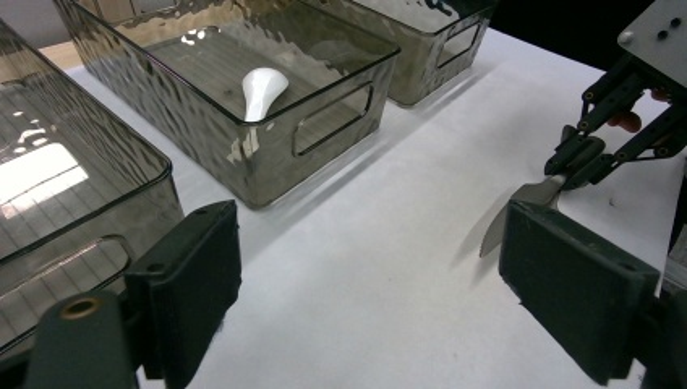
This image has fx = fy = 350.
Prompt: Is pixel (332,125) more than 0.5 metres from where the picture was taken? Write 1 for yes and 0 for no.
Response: 0

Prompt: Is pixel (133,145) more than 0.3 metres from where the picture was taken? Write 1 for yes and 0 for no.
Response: 0

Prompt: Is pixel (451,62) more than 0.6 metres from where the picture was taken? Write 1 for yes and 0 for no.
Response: 0

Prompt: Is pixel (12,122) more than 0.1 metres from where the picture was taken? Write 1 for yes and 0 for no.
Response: 1

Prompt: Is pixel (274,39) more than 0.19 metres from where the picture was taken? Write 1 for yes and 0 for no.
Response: 1

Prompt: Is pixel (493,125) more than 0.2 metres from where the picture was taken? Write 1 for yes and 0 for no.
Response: 1

